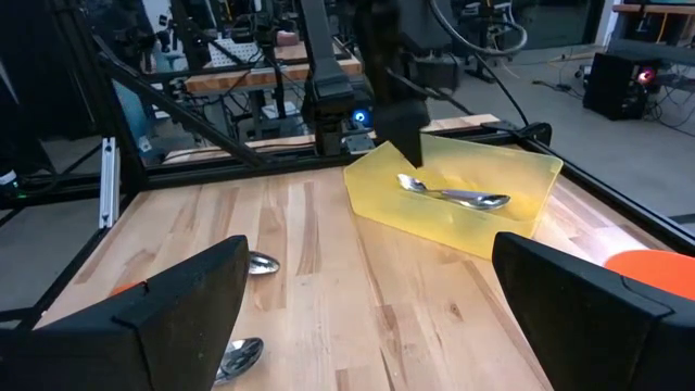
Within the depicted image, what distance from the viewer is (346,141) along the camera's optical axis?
0.701 m

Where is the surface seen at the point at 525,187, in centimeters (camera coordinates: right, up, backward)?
(25.7, 1.1, -51.1)

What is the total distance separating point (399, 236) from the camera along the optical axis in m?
0.472

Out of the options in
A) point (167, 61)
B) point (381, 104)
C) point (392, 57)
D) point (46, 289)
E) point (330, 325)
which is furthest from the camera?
point (167, 61)

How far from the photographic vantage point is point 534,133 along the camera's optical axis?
2.214ft

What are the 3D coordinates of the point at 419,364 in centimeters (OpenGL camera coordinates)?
(6.4, -14.9, -31.1)

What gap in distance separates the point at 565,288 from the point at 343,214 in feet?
1.488

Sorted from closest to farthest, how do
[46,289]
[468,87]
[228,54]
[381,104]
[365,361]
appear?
1. [365,361]
2. [381,104]
3. [46,289]
4. [228,54]
5. [468,87]

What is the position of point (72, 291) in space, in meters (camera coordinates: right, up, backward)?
(-0.331, -0.117, -0.425)

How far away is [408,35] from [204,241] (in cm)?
37.0

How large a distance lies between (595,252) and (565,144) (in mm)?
2657

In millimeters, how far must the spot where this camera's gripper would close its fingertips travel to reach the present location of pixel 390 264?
327

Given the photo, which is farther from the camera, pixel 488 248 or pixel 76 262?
pixel 76 262

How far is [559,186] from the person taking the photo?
0.545 m

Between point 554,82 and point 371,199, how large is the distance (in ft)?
14.350

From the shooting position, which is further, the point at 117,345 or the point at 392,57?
the point at 392,57

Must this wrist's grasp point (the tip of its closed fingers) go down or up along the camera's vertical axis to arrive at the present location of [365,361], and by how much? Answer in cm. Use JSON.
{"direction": "down", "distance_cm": 13.1}

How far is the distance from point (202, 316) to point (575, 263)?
86mm

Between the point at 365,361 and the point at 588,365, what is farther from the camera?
the point at 365,361

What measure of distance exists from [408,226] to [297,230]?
6.10 inches

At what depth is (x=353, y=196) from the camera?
506 millimetres

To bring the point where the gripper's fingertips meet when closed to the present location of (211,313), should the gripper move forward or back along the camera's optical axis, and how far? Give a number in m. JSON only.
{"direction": "back", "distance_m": 0.026}

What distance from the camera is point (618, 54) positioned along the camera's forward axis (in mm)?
2890

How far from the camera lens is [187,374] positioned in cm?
7.3

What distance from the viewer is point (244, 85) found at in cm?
160.5

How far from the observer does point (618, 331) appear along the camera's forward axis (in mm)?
65

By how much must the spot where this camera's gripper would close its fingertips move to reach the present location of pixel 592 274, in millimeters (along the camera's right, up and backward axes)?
(43, 1, 33)
